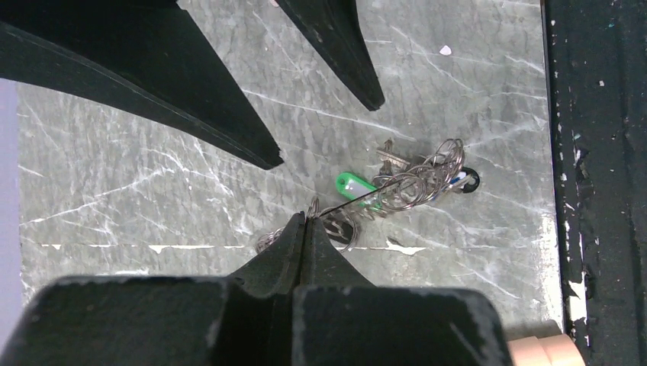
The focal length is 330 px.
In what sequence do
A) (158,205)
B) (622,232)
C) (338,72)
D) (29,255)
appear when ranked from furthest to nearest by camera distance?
(29,255)
(158,205)
(622,232)
(338,72)

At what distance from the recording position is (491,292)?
271mm

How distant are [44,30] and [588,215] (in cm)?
32.2

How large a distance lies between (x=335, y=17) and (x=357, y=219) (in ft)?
0.77

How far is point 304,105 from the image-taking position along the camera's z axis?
0.33 m

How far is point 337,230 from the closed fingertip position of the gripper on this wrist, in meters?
0.17

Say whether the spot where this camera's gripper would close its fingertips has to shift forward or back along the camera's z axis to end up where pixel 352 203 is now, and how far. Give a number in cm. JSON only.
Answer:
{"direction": "forward", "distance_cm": 16.5}

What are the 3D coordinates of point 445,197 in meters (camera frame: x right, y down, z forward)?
(0.106, 0.010, 0.285)

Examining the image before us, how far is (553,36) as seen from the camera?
25.6 cm

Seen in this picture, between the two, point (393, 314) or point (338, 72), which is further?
point (338, 72)

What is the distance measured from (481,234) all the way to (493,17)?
182 mm

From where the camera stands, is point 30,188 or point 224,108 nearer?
point 224,108

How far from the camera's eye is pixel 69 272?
1.524 ft

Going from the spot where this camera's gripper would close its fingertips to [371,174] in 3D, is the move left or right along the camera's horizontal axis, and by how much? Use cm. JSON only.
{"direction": "right", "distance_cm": 5.2}

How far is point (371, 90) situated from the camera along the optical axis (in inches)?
4.37

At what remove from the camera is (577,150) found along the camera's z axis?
25.0 centimetres

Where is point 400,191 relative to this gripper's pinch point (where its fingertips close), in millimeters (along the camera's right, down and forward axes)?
(76, -12, 146)

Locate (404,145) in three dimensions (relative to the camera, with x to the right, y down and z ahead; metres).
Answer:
(0.074, -0.036, 0.298)

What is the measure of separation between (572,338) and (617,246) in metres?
0.08

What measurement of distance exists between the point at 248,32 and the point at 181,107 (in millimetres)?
292

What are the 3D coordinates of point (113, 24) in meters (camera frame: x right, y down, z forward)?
(-0.062, -0.048, 0.097)

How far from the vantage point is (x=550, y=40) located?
10.12 inches

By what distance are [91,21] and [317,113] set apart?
0.25 metres

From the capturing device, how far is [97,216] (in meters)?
0.45

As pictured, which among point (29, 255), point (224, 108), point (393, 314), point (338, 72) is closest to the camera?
point (393, 314)

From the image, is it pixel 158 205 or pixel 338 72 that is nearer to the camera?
pixel 338 72

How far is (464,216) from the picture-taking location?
27.9 centimetres
